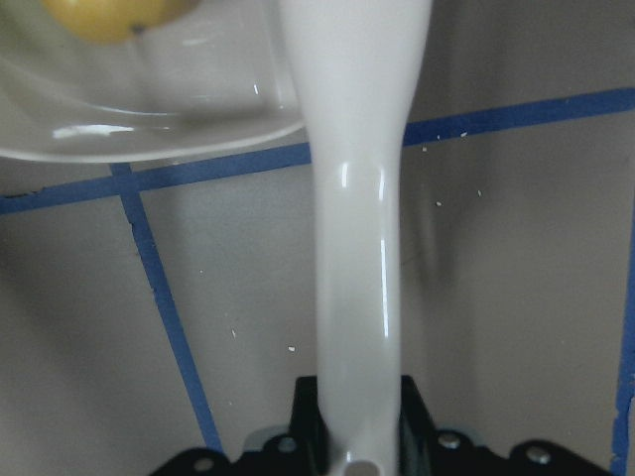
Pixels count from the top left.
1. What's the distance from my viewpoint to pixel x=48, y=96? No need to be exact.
20 centimeters.
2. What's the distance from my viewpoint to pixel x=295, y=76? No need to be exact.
13 centimeters.
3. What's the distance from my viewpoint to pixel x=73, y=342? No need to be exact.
26 centimeters.
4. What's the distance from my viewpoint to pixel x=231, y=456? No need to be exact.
28 centimeters.
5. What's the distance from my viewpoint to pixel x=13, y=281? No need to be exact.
24 centimeters.
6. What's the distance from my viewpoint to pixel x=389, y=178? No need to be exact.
12 centimeters.
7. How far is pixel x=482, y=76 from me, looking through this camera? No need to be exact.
20 centimeters.
